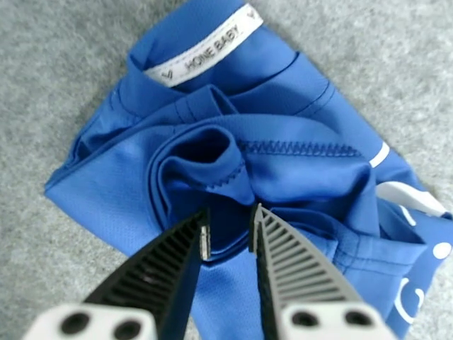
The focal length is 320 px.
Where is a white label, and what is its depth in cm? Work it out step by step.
Location: (187, 65)
Edge pixels: (159, 81), (259, 15)
Apparent size = sqrt((259 - 159)^2 + (81 - 15)^2) = 120 px
Physical size: about 5.2 cm
Depth = focal length * physical size / apparent size = 320 * 5.2 / 120 = 13.9 cm
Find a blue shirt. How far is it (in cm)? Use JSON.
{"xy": [260, 129], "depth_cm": 12.9}
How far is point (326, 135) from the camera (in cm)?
13.2
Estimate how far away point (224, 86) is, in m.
0.142
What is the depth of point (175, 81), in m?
0.138
